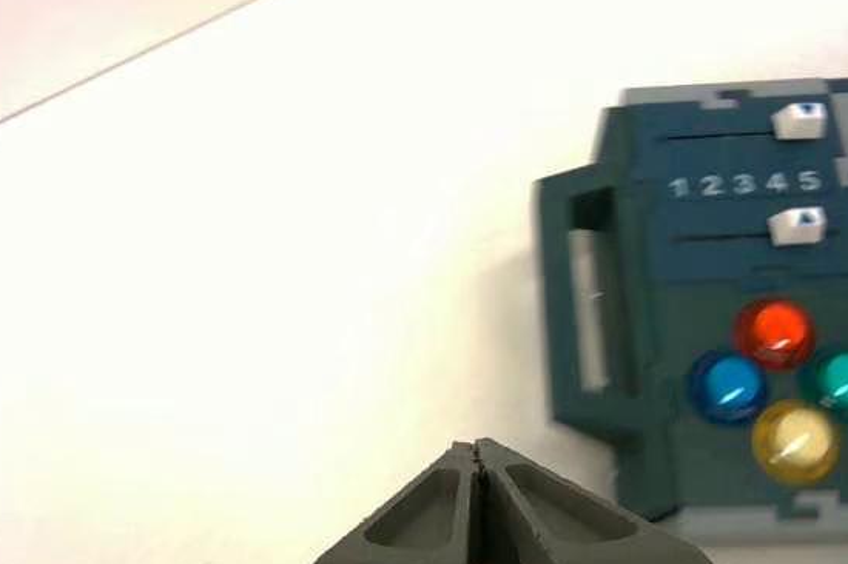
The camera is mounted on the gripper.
Straight-line distance, the bottom slider at 797,228 to the coloured button at 773,335? No need to be exact. Don't use digits.
Answer:
Five centimetres.
How wide do my fingers need to spread to hold the coloured button? No need to be exact. Don't use digits.
Answer:
Three centimetres.
